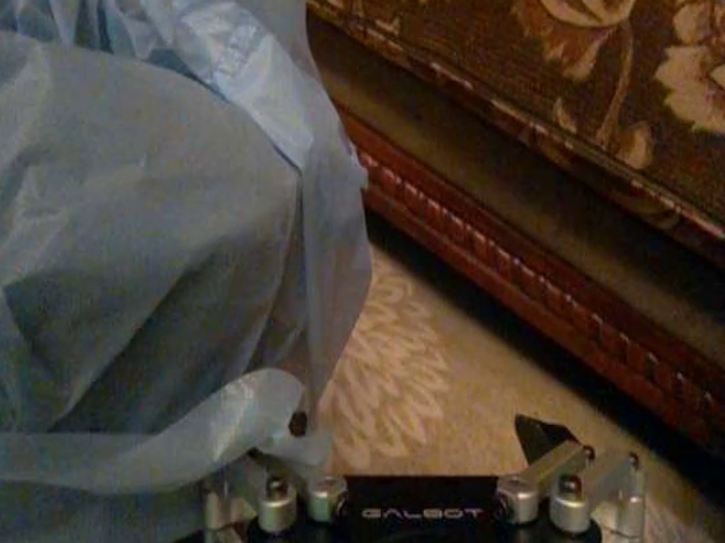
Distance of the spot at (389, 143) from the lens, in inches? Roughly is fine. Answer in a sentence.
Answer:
The spot at (389, 143) lies at roughly 27 inches from the camera.
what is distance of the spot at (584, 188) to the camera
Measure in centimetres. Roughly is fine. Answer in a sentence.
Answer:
The z-distance from the camera to the spot at (584, 188) is 57 centimetres.
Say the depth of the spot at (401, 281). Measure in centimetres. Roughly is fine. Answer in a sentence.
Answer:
The camera sees the spot at (401, 281) at a depth of 75 centimetres.
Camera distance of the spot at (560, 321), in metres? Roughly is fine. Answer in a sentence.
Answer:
The range from the camera to the spot at (560, 321) is 0.61 metres.
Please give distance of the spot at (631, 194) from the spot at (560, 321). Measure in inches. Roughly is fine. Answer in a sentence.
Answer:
From the spot at (631, 194) to the spot at (560, 321) it is 7 inches.
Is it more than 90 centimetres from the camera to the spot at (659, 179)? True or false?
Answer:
False
